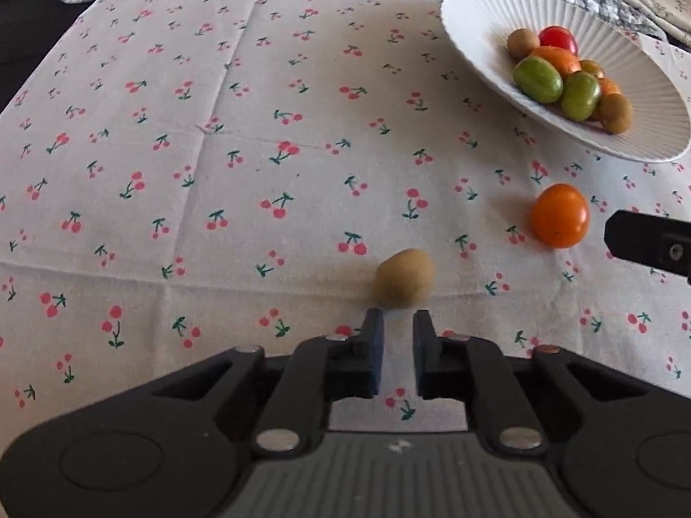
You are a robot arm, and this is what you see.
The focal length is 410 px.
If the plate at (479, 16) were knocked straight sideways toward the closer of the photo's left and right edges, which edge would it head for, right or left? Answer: right
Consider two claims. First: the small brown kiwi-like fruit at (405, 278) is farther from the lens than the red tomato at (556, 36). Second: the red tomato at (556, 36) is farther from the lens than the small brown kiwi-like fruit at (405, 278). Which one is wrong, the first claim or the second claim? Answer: the first claim
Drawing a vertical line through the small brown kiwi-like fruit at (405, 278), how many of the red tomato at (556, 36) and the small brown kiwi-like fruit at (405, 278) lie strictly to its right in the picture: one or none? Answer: one
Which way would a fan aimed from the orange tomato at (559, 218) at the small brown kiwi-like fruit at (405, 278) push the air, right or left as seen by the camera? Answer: left
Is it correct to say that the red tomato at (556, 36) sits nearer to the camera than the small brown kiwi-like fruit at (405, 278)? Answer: no
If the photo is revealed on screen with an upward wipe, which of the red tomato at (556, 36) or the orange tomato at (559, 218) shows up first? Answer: the orange tomato
